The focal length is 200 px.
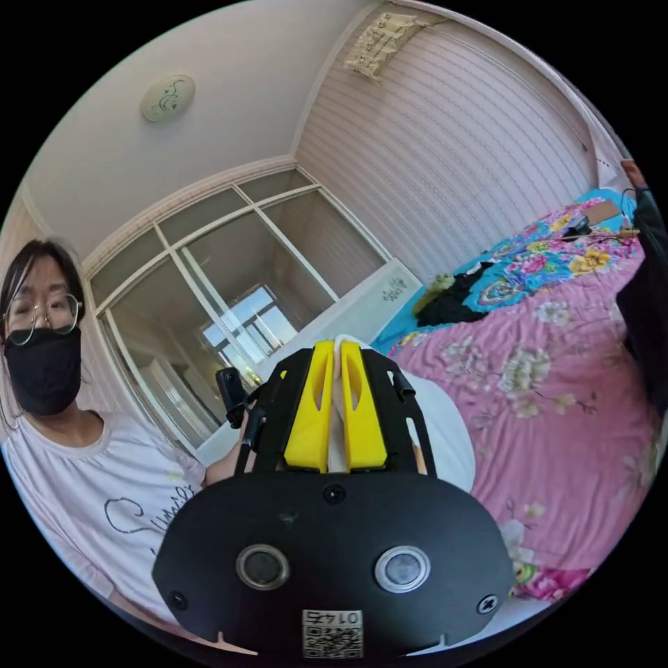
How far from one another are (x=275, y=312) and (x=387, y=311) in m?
1.11

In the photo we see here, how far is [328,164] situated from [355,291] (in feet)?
5.57

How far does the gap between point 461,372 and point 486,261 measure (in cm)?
105.2

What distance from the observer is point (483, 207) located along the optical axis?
115.0cm

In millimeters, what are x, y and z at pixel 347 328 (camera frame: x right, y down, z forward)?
(137, -112, 1741)

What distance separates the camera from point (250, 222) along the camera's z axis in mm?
1861

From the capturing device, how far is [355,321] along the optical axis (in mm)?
1782

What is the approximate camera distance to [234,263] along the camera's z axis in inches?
70.79

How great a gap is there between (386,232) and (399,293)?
764 mm

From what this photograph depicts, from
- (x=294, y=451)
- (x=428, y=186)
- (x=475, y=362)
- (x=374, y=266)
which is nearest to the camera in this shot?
(x=294, y=451)

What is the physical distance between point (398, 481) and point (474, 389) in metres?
0.66

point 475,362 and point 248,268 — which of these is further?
point 248,268

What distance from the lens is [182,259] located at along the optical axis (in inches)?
62.42

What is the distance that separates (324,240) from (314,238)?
0.12 metres

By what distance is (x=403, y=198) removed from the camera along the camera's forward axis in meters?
1.64

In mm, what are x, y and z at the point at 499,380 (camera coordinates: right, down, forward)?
(507, 120, 462)

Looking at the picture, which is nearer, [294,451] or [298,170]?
[294,451]

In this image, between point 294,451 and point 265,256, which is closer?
point 294,451

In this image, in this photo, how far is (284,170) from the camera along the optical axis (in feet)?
6.72

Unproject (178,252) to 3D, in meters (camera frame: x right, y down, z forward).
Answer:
(-1.609, -0.924, 1.568)

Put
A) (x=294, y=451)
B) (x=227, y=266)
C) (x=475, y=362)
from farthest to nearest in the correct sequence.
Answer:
(x=227, y=266), (x=475, y=362), (x=294, y=451)

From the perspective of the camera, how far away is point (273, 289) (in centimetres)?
191.8

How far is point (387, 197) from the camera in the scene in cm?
174.7
